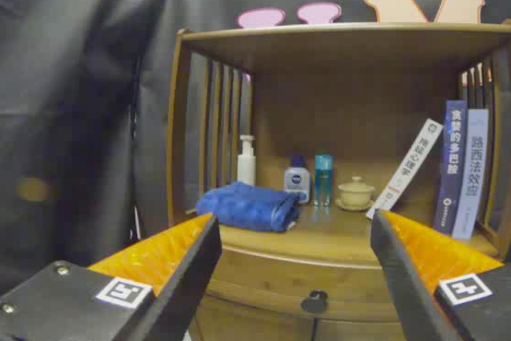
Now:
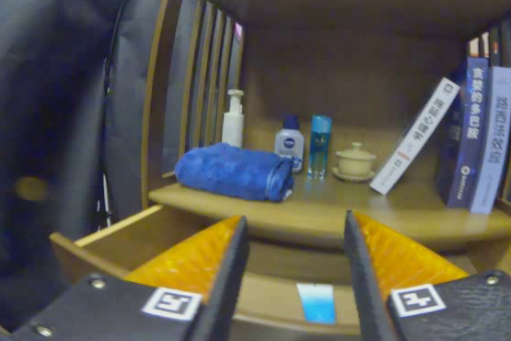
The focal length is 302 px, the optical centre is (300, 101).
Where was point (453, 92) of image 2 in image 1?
[437, 131]
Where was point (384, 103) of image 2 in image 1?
[381, 138]
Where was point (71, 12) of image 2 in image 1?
[94, 67]
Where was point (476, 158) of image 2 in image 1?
[456, 191]
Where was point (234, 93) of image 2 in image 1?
[245, 138]
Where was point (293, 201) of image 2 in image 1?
[296, 231]
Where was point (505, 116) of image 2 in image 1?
[481, 153]
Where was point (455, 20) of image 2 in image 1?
[441, 60]
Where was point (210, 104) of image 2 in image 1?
[224, 147]
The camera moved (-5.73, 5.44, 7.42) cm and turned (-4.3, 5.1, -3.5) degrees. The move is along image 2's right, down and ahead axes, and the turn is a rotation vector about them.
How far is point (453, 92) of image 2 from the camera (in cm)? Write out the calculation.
In image 1: (437, 131)
Lens distortion: too large to triangulate
Estimated depth ≈ 45.8 cm
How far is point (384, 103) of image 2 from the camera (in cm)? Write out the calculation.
In image 1: (381, 138)
Lens distortion: too large to triangulate
Estimated depth ≈ 65.9 cm
